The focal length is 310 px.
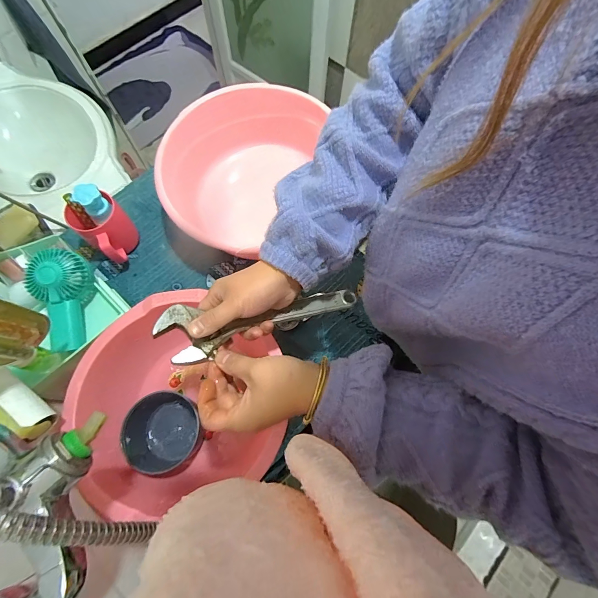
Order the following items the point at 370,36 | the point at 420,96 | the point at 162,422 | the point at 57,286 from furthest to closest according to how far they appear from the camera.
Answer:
the point at 370,36 > the point at 162,422 > the point at 57,286 > the point at 420,96

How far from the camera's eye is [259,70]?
1243mm

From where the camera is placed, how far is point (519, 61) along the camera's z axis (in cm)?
13.3

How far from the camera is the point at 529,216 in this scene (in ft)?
0.601

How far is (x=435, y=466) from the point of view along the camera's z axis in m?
0.256

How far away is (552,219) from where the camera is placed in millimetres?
172

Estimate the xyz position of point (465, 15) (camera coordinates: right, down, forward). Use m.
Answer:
(0.111, -0.189, 0.208)

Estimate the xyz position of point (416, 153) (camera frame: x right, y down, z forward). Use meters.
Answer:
(0.093, -0.115, 0.246)

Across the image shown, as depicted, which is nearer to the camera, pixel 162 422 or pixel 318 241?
pixel 318 241

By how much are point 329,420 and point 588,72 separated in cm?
26.4

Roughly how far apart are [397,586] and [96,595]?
0.375 meters

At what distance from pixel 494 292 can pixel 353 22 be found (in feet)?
4.274

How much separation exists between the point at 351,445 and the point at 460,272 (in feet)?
0.527

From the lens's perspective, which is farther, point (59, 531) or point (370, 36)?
point (370, 36)

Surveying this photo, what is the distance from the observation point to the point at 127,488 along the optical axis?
1.309 feet

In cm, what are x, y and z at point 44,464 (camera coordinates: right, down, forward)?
(-19.0, 12.3, 23.3)

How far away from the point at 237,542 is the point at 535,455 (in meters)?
0.226

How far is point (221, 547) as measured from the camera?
117 millimetres

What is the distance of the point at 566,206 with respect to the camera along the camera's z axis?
168mm

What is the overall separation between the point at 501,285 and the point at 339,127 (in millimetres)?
203

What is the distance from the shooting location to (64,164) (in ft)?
2.767

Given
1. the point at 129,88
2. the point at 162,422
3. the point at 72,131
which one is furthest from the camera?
the point at 129,88

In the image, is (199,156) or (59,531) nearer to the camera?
(59,531)
